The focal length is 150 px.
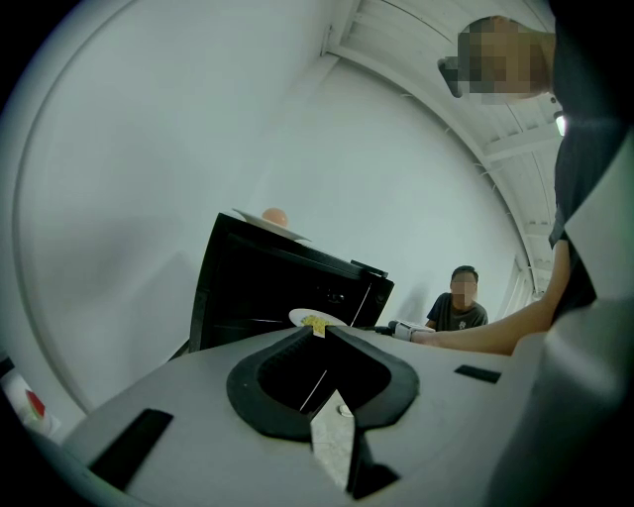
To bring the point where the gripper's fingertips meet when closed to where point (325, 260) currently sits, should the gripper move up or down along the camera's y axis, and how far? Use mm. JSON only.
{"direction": "up", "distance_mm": 39}

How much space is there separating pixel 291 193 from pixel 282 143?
1.168 ft

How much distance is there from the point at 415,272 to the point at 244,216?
1304mm

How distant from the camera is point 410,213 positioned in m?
1.04

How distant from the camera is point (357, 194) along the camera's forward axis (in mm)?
953

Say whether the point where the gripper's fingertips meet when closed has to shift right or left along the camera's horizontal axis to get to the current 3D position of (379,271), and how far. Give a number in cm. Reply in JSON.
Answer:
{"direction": "right", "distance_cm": 14.7}

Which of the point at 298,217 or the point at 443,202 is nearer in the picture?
the point at 298,217

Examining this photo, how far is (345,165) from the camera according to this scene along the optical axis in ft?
3.01

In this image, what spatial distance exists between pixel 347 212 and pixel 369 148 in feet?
1.76

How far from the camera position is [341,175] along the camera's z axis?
92.2 centimetres

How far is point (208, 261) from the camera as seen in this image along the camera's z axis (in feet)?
0.57

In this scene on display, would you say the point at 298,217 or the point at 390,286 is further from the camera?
the point at 298,217

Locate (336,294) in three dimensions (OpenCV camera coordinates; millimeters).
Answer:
(50, 113, 400)

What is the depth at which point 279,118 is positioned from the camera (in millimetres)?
793

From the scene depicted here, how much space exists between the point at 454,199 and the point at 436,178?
0.32m

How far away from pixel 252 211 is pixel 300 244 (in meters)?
0.74

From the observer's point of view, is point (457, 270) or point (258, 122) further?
point (457, 270)

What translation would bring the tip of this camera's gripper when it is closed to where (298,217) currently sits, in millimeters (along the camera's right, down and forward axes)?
(-128, -277, 796)

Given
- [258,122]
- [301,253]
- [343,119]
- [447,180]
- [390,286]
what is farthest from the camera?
[447,180]

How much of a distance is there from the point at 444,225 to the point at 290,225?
134.0 cm

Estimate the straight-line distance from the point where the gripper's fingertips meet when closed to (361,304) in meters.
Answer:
0.31

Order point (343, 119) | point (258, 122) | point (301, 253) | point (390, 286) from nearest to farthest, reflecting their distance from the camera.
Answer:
point (301, 253) → point (390, 286) → point (258, 122) → point (343, 119)

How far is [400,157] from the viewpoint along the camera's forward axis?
38.48 inches

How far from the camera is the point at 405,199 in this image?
102.0cm

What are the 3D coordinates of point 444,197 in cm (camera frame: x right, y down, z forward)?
(116.1, -51.6, 108.9)

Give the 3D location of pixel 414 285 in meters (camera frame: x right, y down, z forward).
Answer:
(0.813, 0.273, 1.121)

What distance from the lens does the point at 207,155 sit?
520mm
